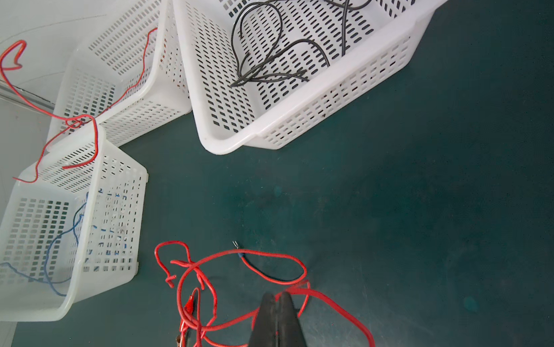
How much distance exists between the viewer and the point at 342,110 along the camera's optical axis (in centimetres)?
28.2

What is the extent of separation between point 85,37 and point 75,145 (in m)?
0.29

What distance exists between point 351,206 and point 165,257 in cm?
30.2

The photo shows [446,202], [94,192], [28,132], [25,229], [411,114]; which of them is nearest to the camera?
[446,202]

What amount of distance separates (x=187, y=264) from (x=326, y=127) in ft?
0.89

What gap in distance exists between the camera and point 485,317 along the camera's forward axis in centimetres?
17.5

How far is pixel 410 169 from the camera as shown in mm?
229

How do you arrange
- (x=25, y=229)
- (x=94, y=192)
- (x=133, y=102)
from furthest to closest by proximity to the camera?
(x=25, y=229), (x=133, y=102), (x=94, y=192)

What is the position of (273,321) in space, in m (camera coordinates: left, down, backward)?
(0.001, 0.048, -0.077)

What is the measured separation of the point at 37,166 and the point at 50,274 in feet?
0.73

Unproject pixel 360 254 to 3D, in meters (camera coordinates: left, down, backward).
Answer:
(-0.086, 0.077, -0.230)

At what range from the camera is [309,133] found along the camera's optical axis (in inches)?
11.64

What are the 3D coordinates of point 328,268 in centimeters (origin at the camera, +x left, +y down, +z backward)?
(-5.6, 9.5, -24.1)

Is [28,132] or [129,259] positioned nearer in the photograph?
[129,259]

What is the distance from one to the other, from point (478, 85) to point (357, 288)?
22.0cm

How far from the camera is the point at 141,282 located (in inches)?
14.76

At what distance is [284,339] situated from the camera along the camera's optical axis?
2.76 inches

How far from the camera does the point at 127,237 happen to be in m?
0.37

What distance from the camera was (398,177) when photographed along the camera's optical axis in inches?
9.14

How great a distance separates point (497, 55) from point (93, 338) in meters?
0.68

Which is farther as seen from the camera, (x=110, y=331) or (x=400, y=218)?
(x=110, y=331)

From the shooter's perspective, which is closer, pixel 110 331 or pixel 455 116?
pixel 455 116

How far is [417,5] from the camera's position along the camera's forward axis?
0.16m
